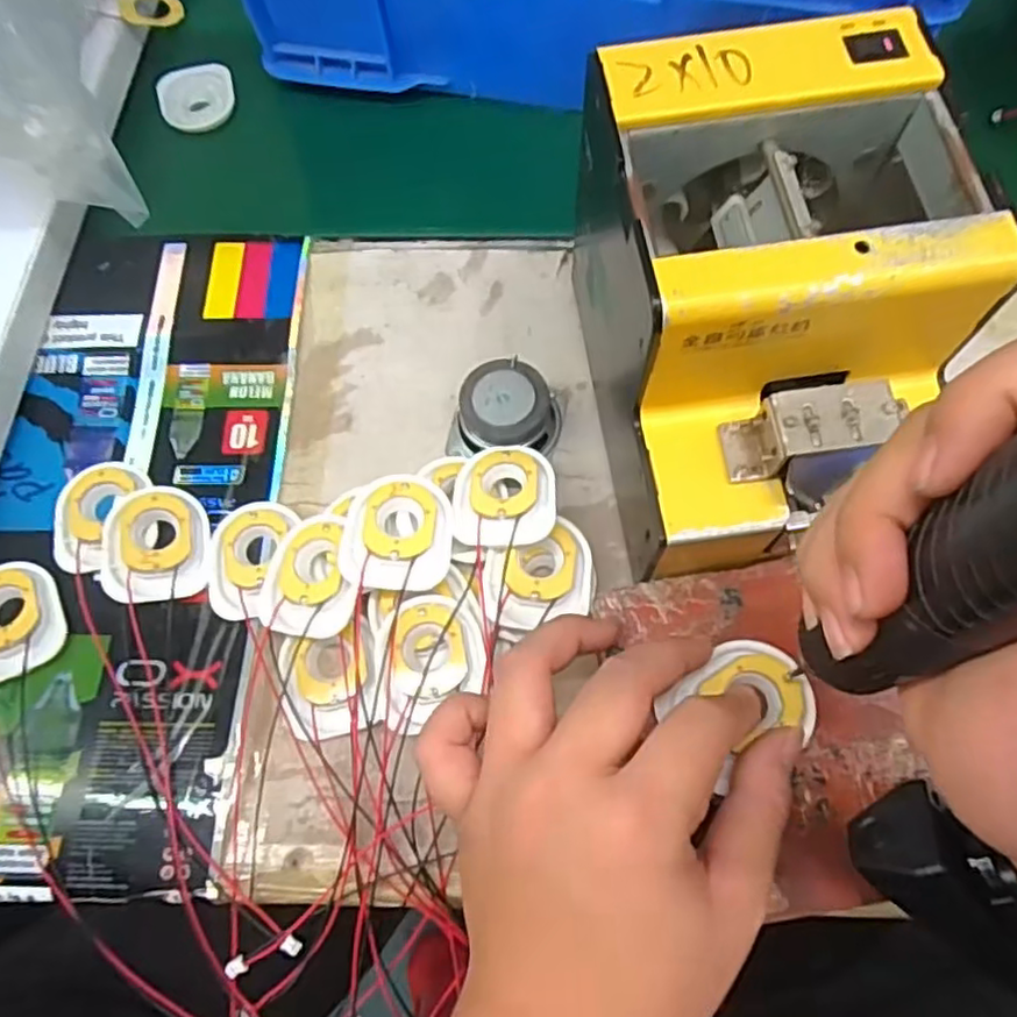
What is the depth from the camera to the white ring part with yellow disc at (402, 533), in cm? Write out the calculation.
Edge pixels: (395, 475), (395, 592)
True span parallel to the image plane ≈ 5.4 cm
Span in the image = 592 − 475 = 117 px
Focal length ≈ 740 px
Depth = focal length × true span ÷ span in the image = 740 × 5.4 ÷ 117 = 34.2 cm
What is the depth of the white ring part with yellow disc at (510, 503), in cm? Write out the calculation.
Edge pixels: (452, 498), (556, 498)
True span parallel to the image plane ≈ 5.0 cm
Span in the image = 556 − 452 = 104 px
Depth = focal length × true span ÷ span in the image = 740 × 5.0 ÷ 104 = 35.6 cm
